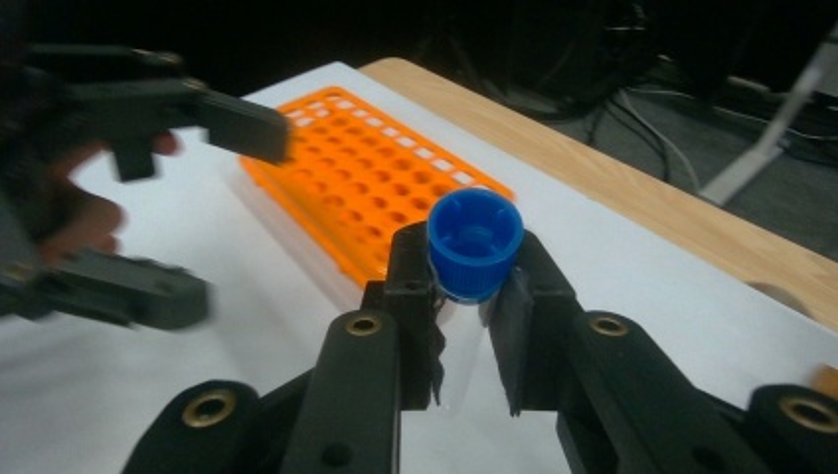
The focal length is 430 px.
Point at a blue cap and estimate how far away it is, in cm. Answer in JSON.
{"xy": [475, 241], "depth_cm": 9.4}
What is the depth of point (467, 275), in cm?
8.3
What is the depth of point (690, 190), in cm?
133.9
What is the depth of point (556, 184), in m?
0.395
